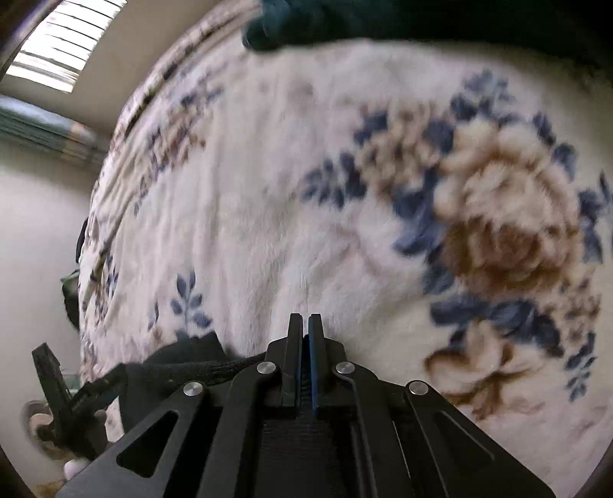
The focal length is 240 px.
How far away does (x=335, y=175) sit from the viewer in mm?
152

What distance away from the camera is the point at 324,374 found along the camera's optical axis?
0.078 m

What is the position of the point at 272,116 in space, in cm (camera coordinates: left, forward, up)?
(3.0, 18.1, 12.7)

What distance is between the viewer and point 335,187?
0.151 metres

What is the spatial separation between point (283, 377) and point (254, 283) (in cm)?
10.2

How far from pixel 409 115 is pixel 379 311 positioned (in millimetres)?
129

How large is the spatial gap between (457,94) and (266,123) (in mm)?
158

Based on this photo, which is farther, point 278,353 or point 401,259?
point 401,259

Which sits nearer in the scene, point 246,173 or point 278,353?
point 278,353

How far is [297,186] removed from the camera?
0.540 ft

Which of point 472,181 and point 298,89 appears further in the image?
point 298,89

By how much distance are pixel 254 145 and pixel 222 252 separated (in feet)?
0.319

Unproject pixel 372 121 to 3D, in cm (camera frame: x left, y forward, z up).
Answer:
(-4.5, 14.0, 9.6)

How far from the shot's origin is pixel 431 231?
120 millimetres

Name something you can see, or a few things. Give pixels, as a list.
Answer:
- black garment (184, 356)

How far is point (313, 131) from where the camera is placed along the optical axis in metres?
0.159

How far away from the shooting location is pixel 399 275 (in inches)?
5.02

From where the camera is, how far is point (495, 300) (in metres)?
0.094
